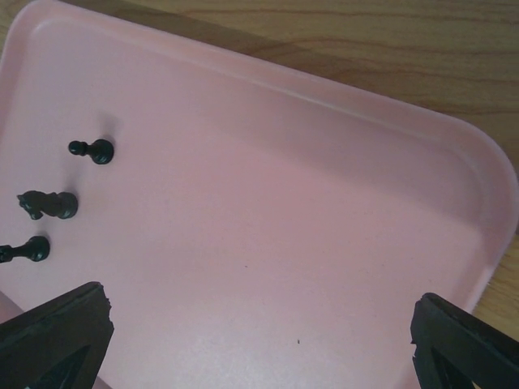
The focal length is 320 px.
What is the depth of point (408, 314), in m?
0.135
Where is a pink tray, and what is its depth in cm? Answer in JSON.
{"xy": [268, 224], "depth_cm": 15.9}
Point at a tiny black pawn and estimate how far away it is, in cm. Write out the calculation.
Pixel: (100, 150)
Endpoints: (70, 151), (113, 151)
Size in pixels = 113 - 70 = 43 px
Physical size ≈ 2.4 cm
Distance from the camera = focal length * physical size / size in pixels = 320 * 2.4 / 43 = 17.9 cm
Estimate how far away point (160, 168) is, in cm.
18.3
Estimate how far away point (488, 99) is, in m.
0.126
